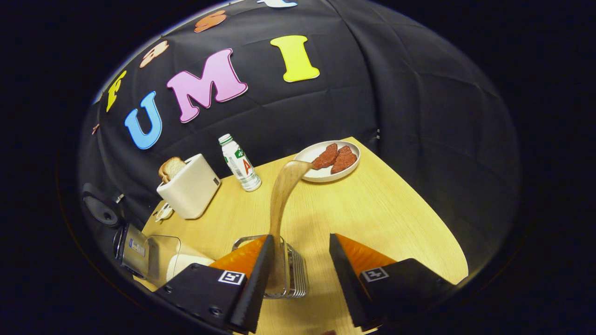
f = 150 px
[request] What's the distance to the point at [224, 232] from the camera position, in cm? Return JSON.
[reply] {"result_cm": 32.2}
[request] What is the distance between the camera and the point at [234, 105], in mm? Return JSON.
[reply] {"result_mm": 546}
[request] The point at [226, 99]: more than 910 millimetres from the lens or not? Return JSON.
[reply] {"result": false}
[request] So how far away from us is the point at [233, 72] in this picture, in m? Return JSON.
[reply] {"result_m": 0.463}
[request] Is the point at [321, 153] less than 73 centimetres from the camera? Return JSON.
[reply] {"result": true}
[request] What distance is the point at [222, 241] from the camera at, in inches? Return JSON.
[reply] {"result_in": 11.6}
